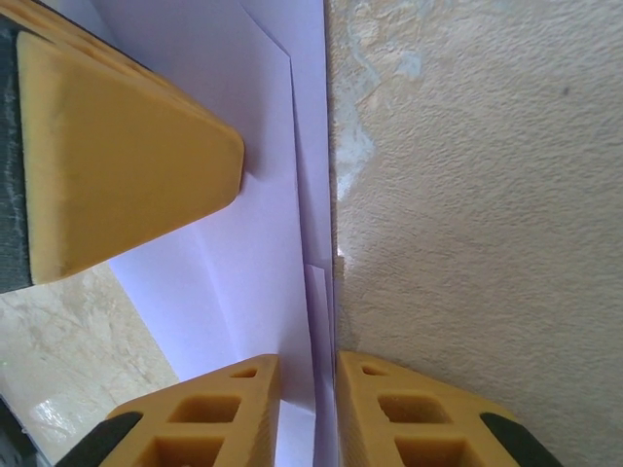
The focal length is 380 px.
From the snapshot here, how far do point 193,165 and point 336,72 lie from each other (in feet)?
0.11

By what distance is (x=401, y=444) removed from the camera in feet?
0.19

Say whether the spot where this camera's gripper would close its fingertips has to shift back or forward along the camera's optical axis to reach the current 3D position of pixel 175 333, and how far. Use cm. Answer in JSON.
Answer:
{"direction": "forward", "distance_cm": 3.9}

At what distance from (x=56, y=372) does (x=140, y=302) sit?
128 millimetres

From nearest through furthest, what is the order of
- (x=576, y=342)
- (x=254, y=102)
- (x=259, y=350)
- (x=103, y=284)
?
(x=576, y=342)
(x=254, y=102)
(x=259, y=350)
(x=103, y=284)

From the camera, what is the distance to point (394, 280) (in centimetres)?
7.8

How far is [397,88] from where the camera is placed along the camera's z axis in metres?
0.07

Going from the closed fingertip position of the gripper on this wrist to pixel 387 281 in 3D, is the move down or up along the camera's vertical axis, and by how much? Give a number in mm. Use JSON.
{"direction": "up", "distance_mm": 23}

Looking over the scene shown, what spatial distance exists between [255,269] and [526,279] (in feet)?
0.20

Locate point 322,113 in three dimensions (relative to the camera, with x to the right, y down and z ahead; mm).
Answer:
(3, -24, 77)

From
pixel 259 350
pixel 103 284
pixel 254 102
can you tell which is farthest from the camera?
pixel 103 284

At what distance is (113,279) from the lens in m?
0.15

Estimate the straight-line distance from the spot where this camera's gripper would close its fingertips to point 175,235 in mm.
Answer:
58

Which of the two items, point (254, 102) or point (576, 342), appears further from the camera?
point (254, 102)

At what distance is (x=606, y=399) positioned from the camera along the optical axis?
62 millimetres

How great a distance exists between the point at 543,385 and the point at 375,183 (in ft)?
0.15

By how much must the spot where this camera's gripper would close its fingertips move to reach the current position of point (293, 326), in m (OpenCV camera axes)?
(-0.005, -0.010, 0.002)

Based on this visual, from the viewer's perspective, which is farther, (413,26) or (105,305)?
(105,305)

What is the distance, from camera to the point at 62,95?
0.05 m

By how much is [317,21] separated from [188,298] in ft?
0.29

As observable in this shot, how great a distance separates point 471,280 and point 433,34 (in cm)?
4.3

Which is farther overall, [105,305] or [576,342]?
[105,305]

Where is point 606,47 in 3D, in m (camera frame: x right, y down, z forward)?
(0.040, -0.025, 0.051)

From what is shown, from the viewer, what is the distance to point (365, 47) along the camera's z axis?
0.07m

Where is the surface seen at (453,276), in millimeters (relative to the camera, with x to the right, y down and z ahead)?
(27, 9, 71)

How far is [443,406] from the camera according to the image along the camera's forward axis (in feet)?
0.22

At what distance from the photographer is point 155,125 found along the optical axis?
0.203 ft
